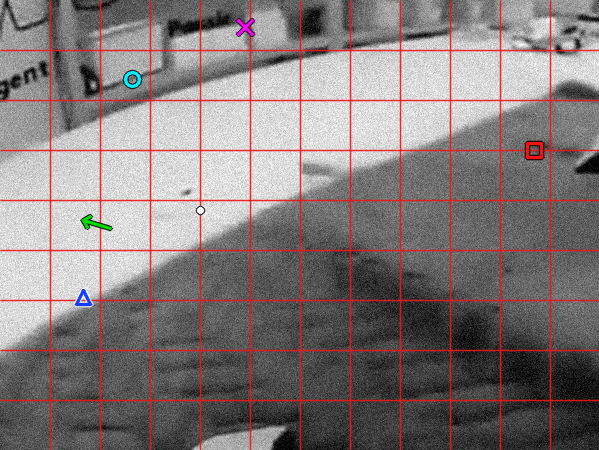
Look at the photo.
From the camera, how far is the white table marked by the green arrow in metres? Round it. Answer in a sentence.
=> The white table marked by the green arrow lies at roughly 0.33 m from the camera.
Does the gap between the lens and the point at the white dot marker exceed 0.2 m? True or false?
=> true
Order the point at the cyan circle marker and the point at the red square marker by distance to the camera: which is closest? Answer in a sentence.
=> Of the point at the cyan circle marker and the point at the red square marker, the one in front from the camera's view is the point at the red square marker.
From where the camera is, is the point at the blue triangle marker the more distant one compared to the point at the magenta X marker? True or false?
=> false
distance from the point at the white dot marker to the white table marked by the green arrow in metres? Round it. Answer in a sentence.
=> The estimated distance from the white table marked by the green arrow to the point at the white dot marker is 0.11 m.
